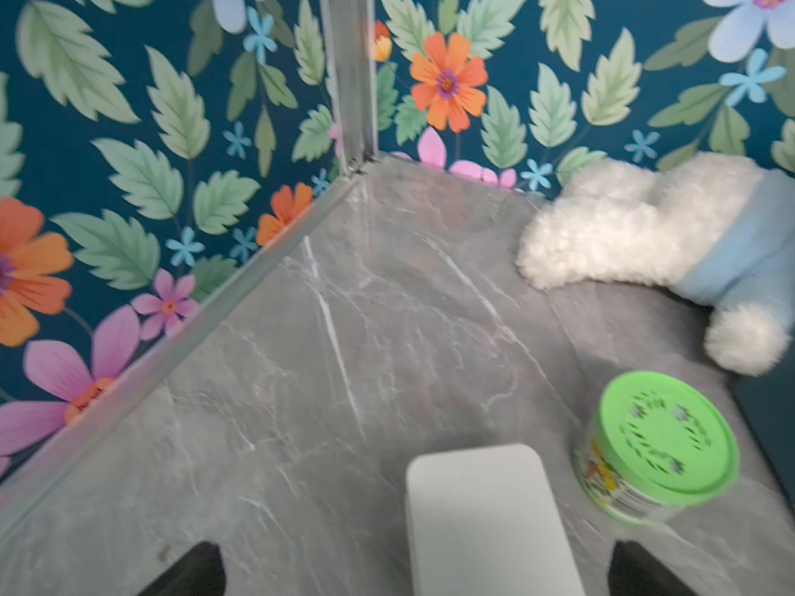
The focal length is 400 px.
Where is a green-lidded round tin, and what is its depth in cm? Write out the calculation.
Location: (655, 454)
Opposite edges: (627, 521), (692, 387)
Size in pixels = √((692 − 627)² + (521 − 387)²) = 149 px
Physical size ≈ 8.0 cm
Distance = focal length × physical size / size in pixels = 400 × 8.0 / 149 = 21.5 cm
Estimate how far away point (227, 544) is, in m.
0.218
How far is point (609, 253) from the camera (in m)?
0.312
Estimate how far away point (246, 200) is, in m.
0.389
